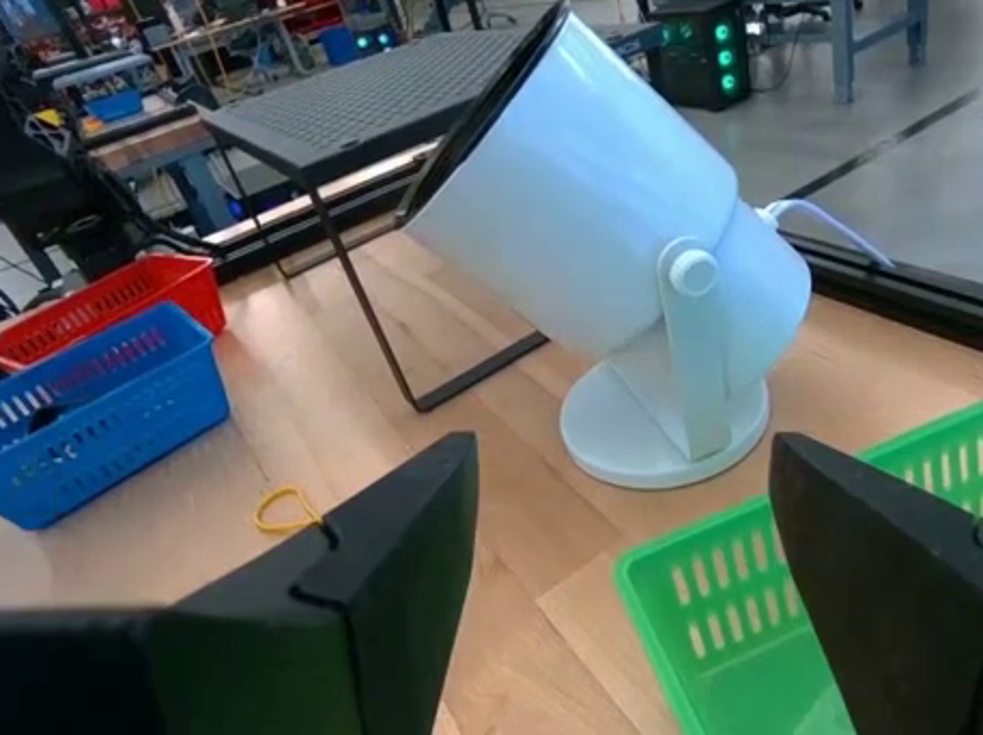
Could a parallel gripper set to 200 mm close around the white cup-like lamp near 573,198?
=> yes
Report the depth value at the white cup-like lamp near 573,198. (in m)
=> approx. 0.235 m
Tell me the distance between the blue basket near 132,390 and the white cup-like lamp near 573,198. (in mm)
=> approx. 316 mm
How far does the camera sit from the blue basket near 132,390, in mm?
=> approx. 404 mm
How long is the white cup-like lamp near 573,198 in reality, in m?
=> approx. 0.196 m
